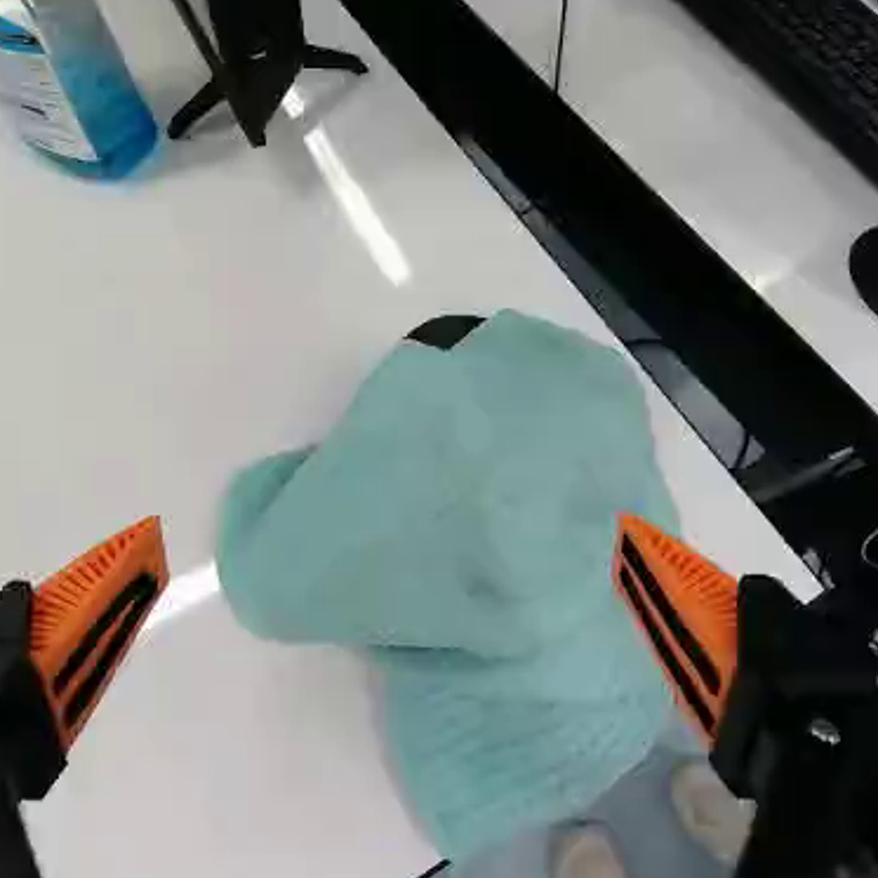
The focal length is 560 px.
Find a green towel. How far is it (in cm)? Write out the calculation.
Location: (436, 537)
Endpoints: (355, 396), (644, 753)
Apparent span = sqrt((644 - 355)^2 + (753 - 396)^2) = 459 px
Real span ≈ 19.7 cm
Depth = focal length * real span / apparent span = 560 * 19.7 / 459 = 24.0 cm
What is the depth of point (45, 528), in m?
0.29
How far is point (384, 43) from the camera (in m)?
0.53
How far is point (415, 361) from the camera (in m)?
0.28
